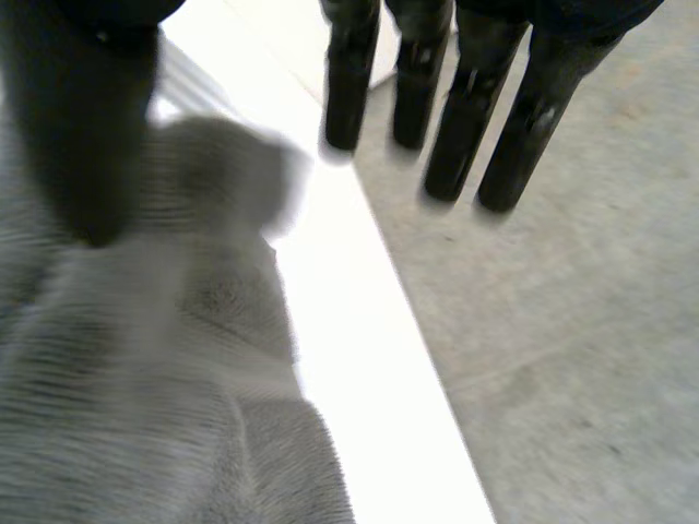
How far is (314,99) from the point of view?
2.639ft

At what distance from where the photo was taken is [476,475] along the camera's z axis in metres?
0.57

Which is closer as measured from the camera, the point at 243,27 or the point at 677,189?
the point at 677,189

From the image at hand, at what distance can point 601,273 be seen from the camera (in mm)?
566

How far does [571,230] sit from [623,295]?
0.354 ft

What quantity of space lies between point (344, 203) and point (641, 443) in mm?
486

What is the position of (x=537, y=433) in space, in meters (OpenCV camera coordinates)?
(0.247, 0.226, 0.549)

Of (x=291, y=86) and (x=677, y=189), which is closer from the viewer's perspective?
(x=677, y=189)

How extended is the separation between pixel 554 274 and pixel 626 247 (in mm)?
94

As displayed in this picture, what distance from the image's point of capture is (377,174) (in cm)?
79.2

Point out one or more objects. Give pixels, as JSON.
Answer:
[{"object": "towel", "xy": [165, 382]}]

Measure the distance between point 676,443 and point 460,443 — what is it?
242 millimetres

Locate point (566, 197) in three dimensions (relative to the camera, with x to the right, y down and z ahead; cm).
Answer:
(31.7, -8.8, 61.6)

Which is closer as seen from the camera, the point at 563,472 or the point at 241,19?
the point at 563,472

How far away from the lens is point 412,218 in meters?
0.73

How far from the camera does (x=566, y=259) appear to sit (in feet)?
1.94

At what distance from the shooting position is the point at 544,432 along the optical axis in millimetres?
546

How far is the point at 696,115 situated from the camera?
564mm
